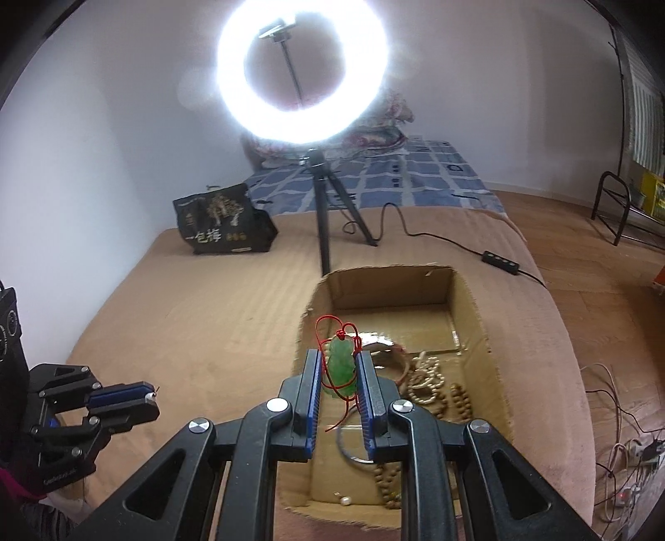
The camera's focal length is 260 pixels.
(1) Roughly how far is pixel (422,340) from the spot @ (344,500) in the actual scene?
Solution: 0.195 metres
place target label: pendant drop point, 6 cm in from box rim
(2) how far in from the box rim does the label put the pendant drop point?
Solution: The label puts it 6 cm in from the box rim.
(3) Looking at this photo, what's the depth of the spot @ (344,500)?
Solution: 0.164 metres
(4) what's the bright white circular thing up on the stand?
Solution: It's a ring light, switched on.
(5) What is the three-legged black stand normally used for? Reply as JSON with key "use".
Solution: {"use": "holding a light or camera steady at a set height"}
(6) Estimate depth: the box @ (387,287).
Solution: 0.315 metres
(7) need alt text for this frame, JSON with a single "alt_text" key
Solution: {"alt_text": "Gripper holding a green pendant on red cord above an open box of beaded jewellery, in a room with a bed and wooden floor"}
